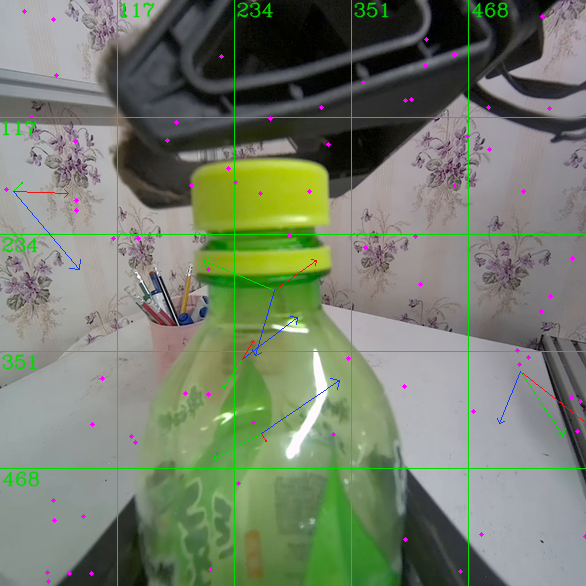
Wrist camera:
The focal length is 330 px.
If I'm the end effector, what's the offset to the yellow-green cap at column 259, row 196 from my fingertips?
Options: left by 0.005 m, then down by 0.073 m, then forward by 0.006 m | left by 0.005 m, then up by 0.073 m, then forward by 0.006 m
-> left by 0.005 m, then up by 0.073 m, then forward by 0.006 m
